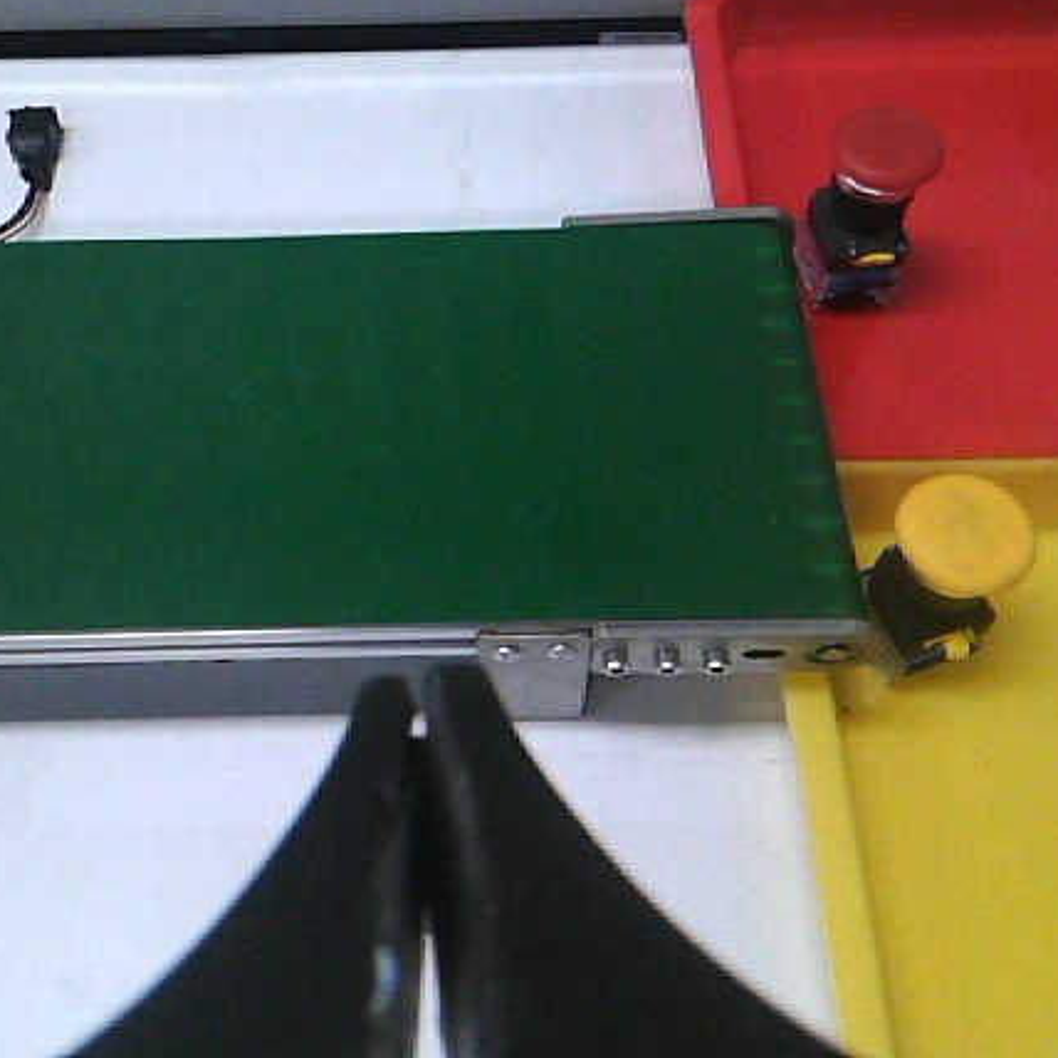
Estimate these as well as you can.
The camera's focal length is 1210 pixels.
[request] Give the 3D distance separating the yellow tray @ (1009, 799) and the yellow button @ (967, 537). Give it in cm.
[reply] 9.3 centimetres
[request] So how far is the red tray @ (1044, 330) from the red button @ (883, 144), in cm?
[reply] 11.1 centimetres
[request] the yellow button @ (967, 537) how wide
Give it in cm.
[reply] 3.5 centimetres
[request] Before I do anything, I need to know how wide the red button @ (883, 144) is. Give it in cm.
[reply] 3.6 centimetres
